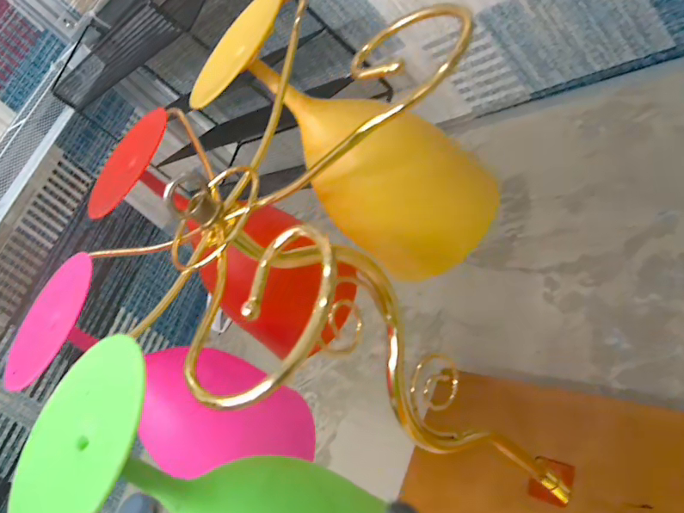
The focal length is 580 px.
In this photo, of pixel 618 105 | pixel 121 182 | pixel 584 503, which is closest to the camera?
pixel 121 182

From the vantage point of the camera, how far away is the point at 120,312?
874mm

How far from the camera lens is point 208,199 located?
0.260 m

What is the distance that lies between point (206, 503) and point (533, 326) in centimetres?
37.6

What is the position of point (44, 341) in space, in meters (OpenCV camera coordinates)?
(-0.151, 0.042, 0.272)

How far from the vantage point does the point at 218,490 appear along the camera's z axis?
226 mm

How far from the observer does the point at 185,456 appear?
1.048 feet

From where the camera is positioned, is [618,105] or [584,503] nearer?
[584,503]

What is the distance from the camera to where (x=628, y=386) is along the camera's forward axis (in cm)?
47.3

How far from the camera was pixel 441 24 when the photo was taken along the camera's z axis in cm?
66.9

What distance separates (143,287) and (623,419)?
2.218 feet

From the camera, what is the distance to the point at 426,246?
0.350 metres

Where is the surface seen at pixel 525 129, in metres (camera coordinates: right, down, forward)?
(0.176, -0.126, 0.670)

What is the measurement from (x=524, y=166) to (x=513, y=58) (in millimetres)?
119

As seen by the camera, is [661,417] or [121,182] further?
[661,417]

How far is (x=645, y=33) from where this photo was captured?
617 mm

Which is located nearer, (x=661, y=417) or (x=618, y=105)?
(x=661, y=417)

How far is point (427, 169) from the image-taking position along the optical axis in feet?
1.093

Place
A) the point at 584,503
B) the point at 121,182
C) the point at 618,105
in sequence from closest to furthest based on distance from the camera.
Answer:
the point at 121,182
the point at 584,503
the point at 618,105

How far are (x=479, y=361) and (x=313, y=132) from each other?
0.293 meters

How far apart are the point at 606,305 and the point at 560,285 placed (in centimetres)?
4.1

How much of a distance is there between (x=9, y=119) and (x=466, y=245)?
28.38 inches

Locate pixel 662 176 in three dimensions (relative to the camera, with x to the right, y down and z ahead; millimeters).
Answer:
(237, -63, 543)
